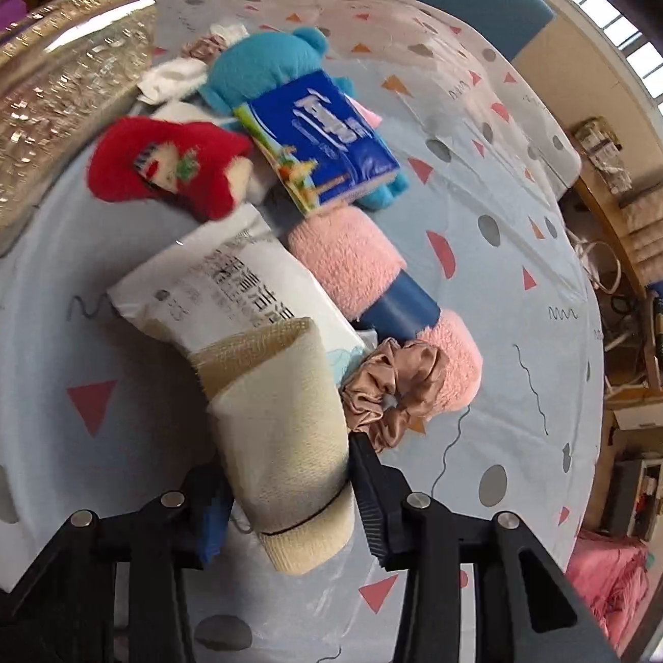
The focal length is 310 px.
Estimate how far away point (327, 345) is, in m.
0.12
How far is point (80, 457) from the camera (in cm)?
11.8
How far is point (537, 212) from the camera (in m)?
0.27
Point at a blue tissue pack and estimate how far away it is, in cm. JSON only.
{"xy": [328, 157], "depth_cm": 12.3}
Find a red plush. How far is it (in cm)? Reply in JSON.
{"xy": [206, 150], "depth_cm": 11.0}
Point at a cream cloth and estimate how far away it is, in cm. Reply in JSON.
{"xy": [274, 404], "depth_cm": 8.6}
